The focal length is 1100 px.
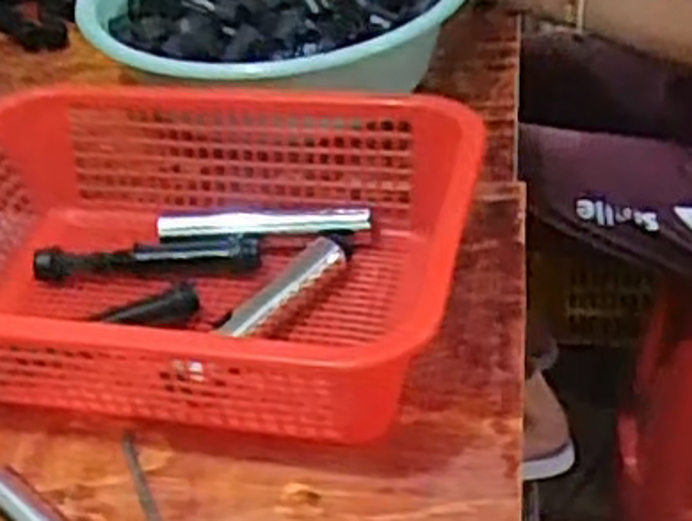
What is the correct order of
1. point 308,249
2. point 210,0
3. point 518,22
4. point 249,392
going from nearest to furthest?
point 249,392 < point 308,249 < point 210,0 < point 518,22

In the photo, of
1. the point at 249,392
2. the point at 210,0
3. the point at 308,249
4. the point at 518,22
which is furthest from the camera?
the point at 518,22

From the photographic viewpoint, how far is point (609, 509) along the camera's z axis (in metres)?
1.299

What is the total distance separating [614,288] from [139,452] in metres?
0.920

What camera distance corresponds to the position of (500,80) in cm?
85.5

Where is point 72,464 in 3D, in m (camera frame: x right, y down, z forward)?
(-0.148, 0.111, 0.586)

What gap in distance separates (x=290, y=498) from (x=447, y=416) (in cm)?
9.7

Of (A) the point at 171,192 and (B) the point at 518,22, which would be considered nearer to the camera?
(A) the point at 171,192

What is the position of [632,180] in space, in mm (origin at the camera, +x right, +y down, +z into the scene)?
(238, -66, 935)

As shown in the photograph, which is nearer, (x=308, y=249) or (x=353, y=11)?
(x=308, y=249)

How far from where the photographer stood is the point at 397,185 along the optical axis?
0.703 meters

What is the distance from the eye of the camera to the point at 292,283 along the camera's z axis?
0.679 metres

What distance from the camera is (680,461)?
109.6 centimetres

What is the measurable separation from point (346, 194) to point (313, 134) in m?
0.043

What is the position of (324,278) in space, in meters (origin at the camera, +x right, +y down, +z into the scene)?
(-0.013, 0.011, 0.676)

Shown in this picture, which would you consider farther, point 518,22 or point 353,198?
point 518,22

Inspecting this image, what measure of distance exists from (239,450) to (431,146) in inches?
8.87

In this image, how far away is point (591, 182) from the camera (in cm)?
94.2

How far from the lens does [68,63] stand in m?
0.915

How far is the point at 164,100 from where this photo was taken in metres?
0.712

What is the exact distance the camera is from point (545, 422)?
47.36 inches

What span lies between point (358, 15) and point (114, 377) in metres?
0.377

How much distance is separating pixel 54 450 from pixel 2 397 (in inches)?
1.82
